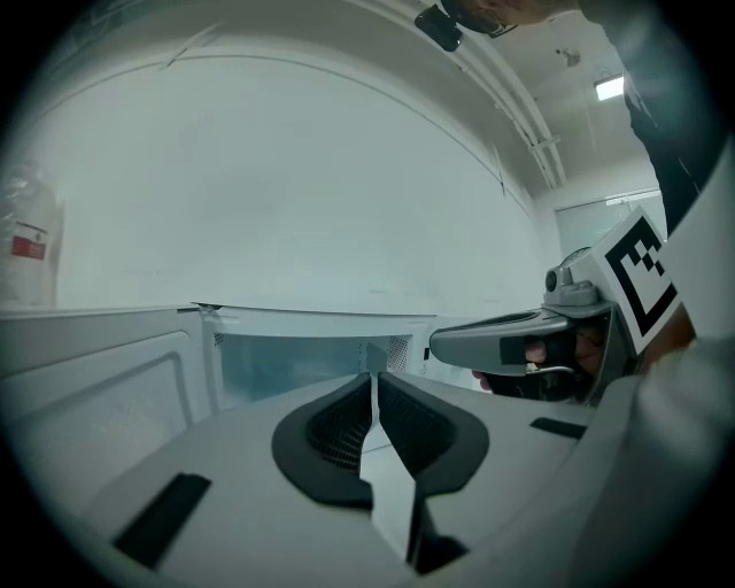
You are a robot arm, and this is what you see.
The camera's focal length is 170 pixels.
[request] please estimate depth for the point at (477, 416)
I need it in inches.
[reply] 2.1 inches
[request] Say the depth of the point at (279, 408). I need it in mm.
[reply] 62 millimeters
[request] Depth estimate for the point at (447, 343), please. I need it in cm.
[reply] 12.6 centimeters
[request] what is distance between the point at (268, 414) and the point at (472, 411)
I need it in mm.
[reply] 85 millimeters
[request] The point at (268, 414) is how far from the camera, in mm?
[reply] 57 millimeters
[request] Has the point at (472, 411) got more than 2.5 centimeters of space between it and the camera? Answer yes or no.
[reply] yes
